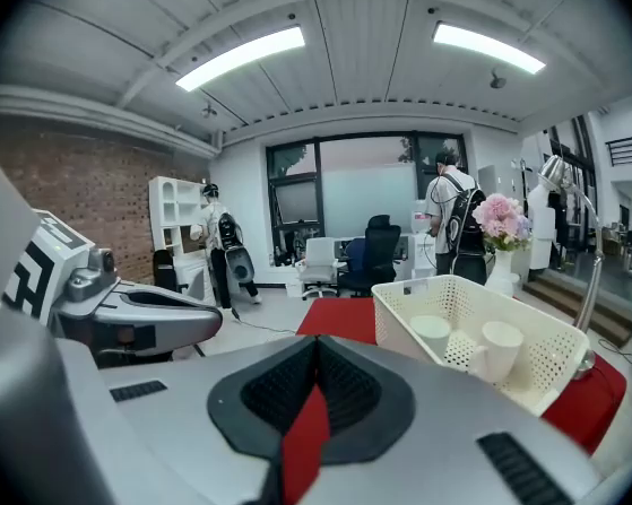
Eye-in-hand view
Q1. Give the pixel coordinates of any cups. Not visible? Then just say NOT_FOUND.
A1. x=430, y=332

